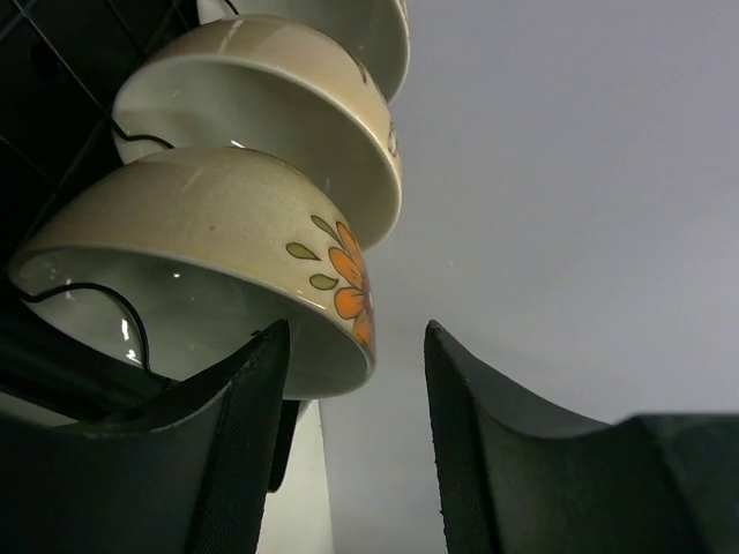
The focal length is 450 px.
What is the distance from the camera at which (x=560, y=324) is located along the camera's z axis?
0.443 metres

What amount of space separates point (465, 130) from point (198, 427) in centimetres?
38.7

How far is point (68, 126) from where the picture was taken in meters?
0.178

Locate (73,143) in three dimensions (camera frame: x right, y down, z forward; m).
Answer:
(-0.123, -0.055, 0.180)

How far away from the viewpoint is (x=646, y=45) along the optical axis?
14.20 inches

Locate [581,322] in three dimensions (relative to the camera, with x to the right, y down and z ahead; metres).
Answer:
(0.200, 0.041, 0.438)

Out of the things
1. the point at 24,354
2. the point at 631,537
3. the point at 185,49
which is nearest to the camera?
the point at 631,537

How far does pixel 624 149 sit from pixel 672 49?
82mm

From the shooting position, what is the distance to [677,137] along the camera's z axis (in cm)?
37.4

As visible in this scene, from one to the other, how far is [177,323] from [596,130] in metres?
0.369

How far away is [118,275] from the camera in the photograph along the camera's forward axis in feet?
0.544

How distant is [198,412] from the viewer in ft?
0.242

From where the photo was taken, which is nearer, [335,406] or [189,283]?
[189,283]

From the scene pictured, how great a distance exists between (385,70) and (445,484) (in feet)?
0.693

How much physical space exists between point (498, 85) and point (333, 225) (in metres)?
0.319

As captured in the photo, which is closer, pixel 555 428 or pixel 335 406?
pixel 555 428

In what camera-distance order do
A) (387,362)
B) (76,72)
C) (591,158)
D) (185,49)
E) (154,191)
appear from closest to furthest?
1. (154,191)
2. (185,49)
3. (76,72)
4. (591,158)
5. (387,362)

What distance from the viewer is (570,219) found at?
412mm

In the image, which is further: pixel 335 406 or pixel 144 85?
pixel 335 406

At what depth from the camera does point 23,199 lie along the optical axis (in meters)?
0.162

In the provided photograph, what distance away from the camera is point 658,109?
37.2 cm

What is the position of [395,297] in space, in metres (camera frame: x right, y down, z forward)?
(0.019, 0.017, 0.469)

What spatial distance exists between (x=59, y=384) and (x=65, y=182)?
8.0cm
